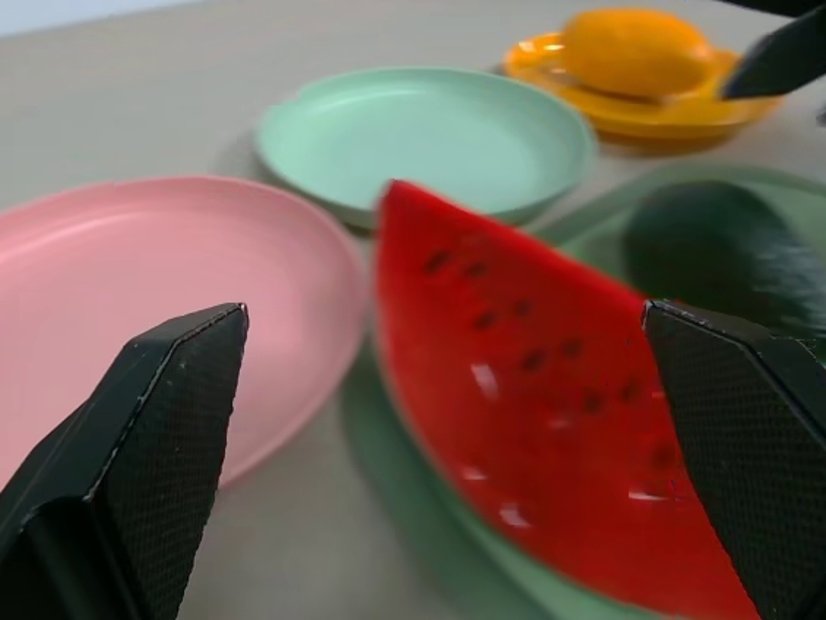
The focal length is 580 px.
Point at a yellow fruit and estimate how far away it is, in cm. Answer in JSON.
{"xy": [639, 53], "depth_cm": 39.0}
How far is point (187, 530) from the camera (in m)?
0.075
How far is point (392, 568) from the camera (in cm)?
16.0
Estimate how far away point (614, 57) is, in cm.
39.9
